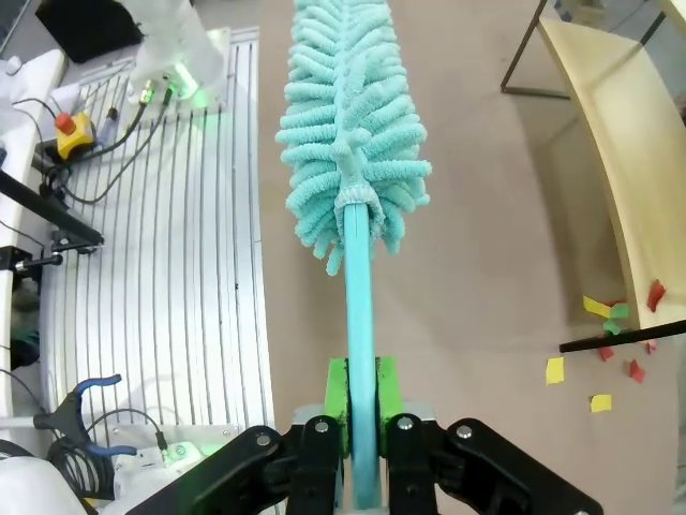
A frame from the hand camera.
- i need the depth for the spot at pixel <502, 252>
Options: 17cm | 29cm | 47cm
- 47cm
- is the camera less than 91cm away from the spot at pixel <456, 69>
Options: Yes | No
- Yes
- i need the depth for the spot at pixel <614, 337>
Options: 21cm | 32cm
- 32cm
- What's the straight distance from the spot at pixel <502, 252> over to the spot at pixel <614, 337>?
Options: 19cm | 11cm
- 19cm
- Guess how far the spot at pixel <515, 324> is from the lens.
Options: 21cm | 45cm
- 45cm
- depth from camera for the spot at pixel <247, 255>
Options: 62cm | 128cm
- 62cm
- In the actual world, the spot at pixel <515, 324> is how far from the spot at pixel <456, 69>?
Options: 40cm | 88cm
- 40cm
